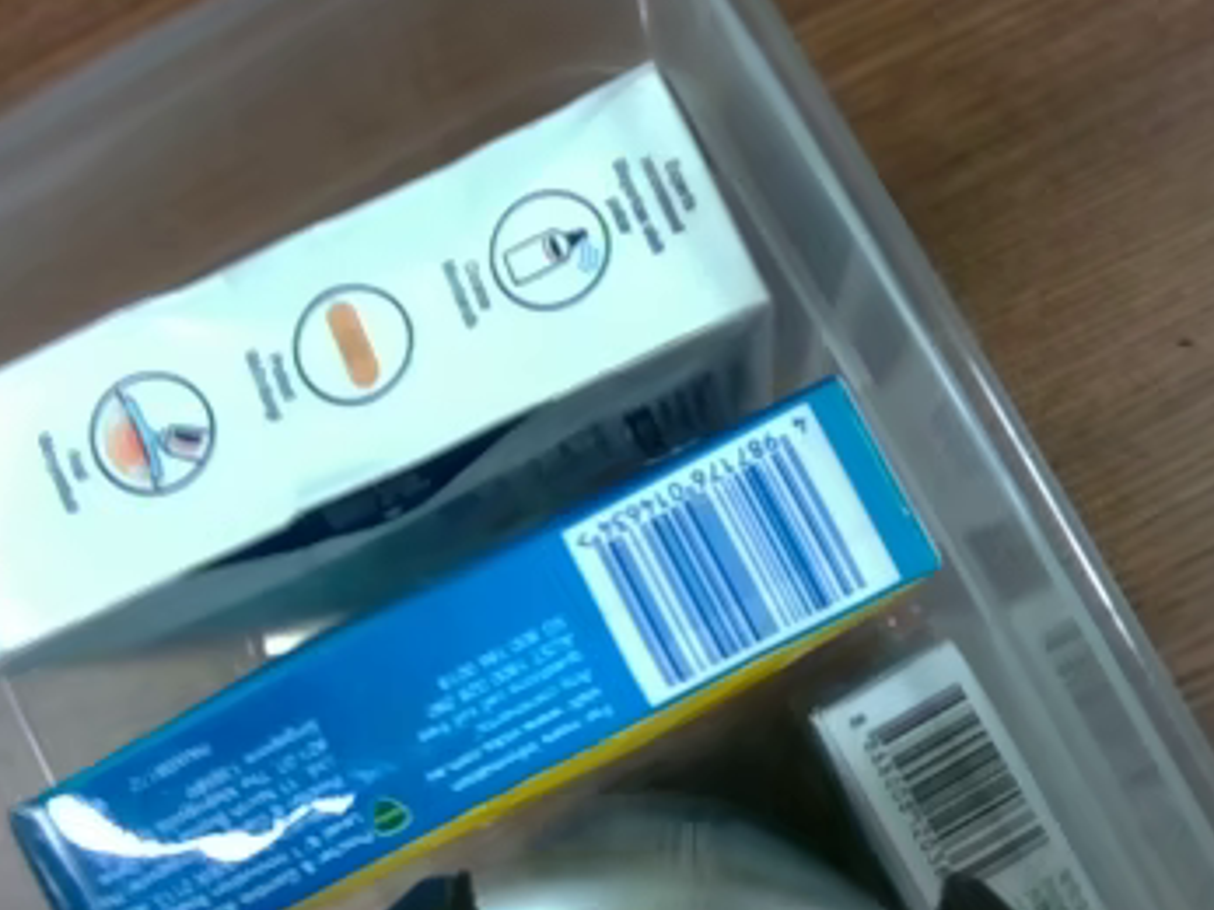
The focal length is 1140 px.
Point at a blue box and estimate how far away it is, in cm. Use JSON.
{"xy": [449, 705], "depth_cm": 13.1}
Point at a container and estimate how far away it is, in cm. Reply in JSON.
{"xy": [386, 50], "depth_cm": 22.7}
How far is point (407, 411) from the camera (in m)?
0.14
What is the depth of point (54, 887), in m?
0.13
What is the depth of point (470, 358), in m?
0.14
